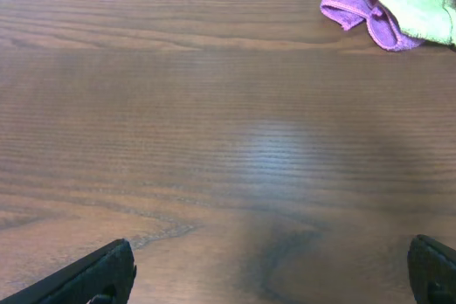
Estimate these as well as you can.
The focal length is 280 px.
For the fingers to point straight at the green towel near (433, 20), how much horizontal and vertical travel is needed? Reply in plain English.
Answer:
Move 6 inches right and 3 inches up.
In this camera frame, is the cloth near (396, 40) above or below where the gripper is pointing, i.e. should it move up or down? Reply in plain English.
Answer:
Go up to aim at the cloth near (396, 40).
Must the end effector translate rightward to align with the cloth near (396, 40)?
Answer:
Yes.
How far away along the pointing direction is the green towel from the gripper fingertips? Reply in plain English.
Answer:
Around 8 inches forward.
